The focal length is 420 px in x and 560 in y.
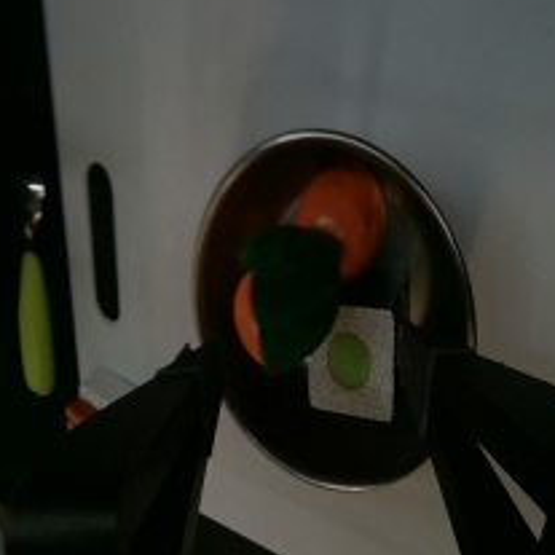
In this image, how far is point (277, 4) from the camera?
0.208 m

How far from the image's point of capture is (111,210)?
287 mm

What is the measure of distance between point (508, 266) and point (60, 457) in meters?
0.182

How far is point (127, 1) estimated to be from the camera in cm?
24.5

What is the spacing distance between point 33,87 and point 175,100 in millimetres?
121

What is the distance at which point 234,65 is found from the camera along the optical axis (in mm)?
225

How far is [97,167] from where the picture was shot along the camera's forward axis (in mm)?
284

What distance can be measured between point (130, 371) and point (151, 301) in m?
0.053

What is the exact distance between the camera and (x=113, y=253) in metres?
0.296

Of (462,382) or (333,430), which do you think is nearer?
(462,382)

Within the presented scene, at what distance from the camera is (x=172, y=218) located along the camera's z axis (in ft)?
0.871

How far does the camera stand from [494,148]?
17.9cm

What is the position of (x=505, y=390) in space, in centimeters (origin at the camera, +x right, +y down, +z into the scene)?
(5.2, 1.9, 9.2)

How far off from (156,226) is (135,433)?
198mm

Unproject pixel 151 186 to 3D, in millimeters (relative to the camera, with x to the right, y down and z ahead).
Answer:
(-79, -43, 268)

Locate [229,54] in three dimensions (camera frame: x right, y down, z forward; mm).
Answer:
(-25, -87, 225)

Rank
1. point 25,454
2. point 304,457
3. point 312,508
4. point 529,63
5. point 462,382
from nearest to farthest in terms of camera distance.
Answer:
point 462,382 < point 529,63 < point 304,457 < point 312,508 < point 25,454

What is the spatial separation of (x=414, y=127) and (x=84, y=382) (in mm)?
279

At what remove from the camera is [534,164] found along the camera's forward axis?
0.174 meters

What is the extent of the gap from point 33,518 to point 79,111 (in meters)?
0.254

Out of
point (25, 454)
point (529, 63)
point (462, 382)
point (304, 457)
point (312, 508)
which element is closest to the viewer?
point (462, 382)

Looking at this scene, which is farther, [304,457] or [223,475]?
[223,475]

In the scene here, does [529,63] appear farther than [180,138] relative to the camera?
No
